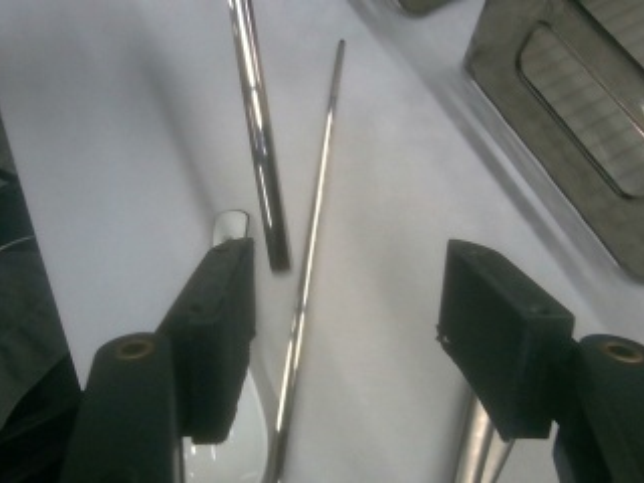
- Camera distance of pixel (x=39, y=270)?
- 11.4 inches.
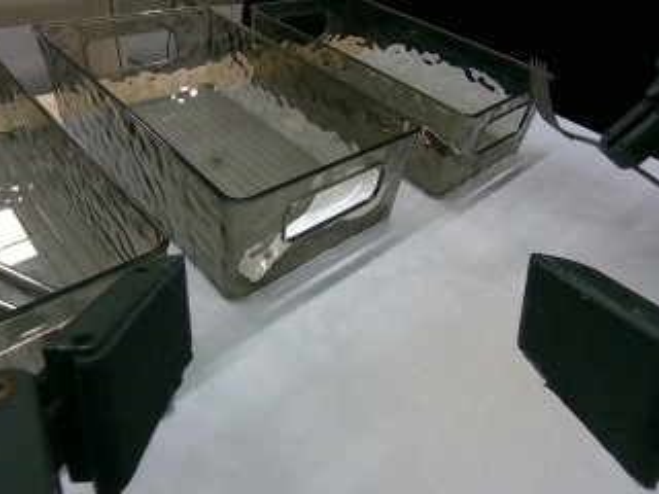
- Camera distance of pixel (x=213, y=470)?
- 7.6 inches.
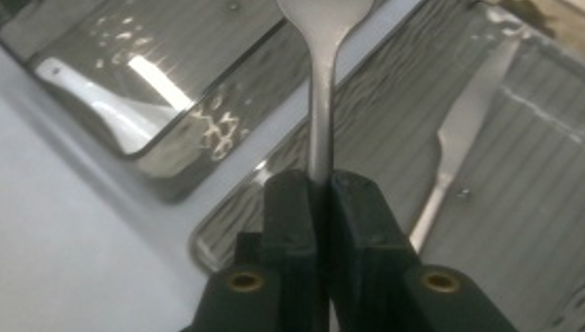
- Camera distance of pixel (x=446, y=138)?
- 11.1 inches.
